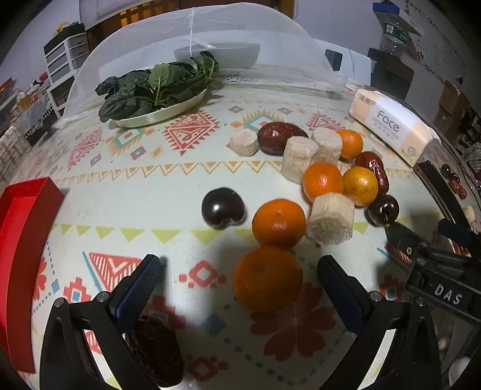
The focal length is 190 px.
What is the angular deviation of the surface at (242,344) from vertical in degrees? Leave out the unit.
90

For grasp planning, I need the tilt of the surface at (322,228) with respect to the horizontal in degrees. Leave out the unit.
89

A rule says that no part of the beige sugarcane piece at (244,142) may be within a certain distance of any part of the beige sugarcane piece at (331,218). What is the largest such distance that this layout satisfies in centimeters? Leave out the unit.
7.8

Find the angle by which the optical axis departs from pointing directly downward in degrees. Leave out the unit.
38

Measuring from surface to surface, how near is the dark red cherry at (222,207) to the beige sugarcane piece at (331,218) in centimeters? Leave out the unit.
4.1

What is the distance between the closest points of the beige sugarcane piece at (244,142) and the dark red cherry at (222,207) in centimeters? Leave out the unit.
6.1

